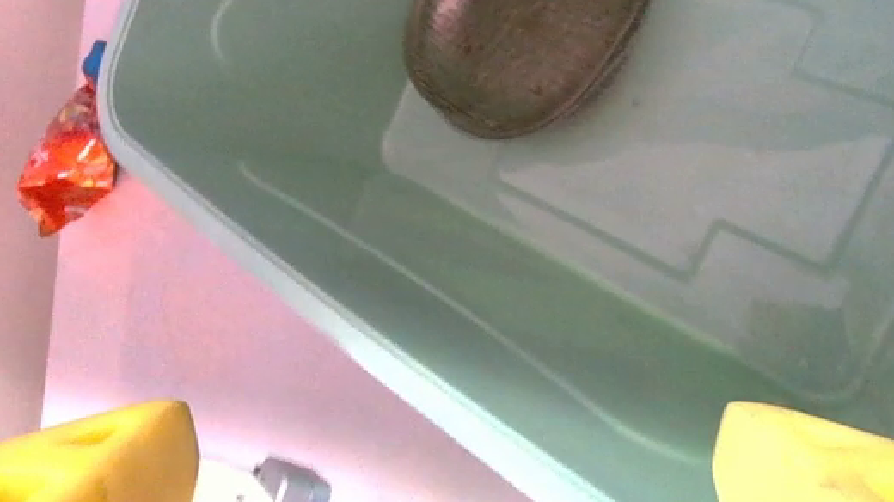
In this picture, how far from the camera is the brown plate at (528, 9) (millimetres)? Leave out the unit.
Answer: 399
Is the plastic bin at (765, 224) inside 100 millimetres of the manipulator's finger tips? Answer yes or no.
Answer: no
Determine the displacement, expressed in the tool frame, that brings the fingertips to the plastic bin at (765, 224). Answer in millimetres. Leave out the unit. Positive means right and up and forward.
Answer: [154, -91, 224]
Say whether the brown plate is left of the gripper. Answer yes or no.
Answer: no
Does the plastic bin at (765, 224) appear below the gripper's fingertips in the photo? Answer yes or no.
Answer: no
